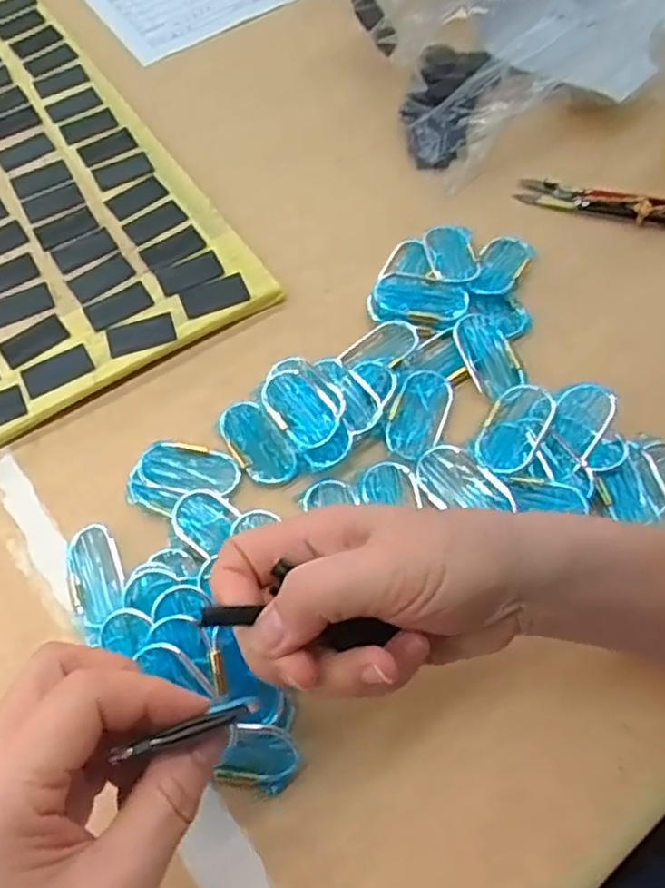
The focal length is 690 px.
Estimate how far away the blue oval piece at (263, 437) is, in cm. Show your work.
Opposite edges: (230, 405), (287, 483)
Physical size ≈ 5.6 cm
Apparent size = sqrt((287 - 230)^2 + (483 - 405)^2) = 97 px
Depth = focal length * physical size / apparent size = 690 * 5.6 / 97 = 39.8 cm
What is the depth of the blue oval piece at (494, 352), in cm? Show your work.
Opposite edges: (468, 314), (507, 391)
Physical size ≈ 5.1 cm
Apparent size = sqrt((507 - 468)^2 + (391 - 314)^2) = 86 px
Depth = focal length * physical size / apparent size = 690 * 5.1 / 86 = 40.9 cm
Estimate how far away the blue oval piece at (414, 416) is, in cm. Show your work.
Opposite edges: (433, 371), (405, 461)
Physical size ≈ 5.4 cm
Apparent size = sqrt((433 - 405)^2 + (461 - 371)^2) = 94 px
Depth = focal length * physical size / apparent size = 690 * 5.4 / 94 = 39.6 cm
